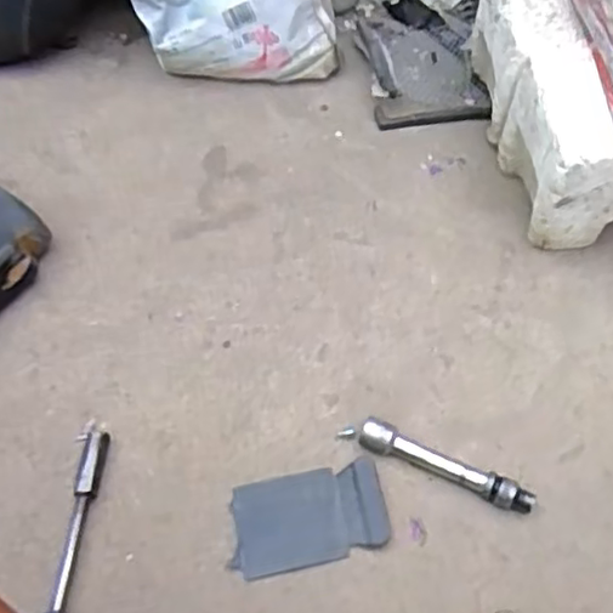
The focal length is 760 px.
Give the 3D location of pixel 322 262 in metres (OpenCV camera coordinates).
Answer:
(0.015, -0.040, 0.696)

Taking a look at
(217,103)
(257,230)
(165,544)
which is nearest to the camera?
(165,544)

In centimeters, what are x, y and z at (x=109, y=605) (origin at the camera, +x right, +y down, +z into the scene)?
(-13.3, 20.3, 54.8)

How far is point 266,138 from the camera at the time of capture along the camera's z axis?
77.8cm

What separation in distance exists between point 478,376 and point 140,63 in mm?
516

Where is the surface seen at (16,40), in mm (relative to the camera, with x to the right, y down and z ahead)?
(-301, -278, 812)

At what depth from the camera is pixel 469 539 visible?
0.561 m

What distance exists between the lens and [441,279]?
69.0cm

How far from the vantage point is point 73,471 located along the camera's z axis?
0.591 m

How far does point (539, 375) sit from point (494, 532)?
0.144 metres

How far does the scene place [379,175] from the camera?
0.746m

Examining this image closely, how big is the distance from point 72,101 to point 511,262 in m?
0.484

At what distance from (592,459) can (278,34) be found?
516 mm

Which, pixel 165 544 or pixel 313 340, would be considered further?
pixel 313 340

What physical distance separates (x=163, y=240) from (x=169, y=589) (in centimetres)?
30.3

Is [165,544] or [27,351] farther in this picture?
[27,351]

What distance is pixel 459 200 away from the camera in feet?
2.448

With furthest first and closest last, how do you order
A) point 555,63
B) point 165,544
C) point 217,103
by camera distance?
point 217,103
point 555,63
point 165,544

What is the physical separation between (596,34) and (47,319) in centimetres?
52.9

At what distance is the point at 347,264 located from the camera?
694 mm

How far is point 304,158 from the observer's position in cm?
76.6

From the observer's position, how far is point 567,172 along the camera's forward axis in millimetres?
602
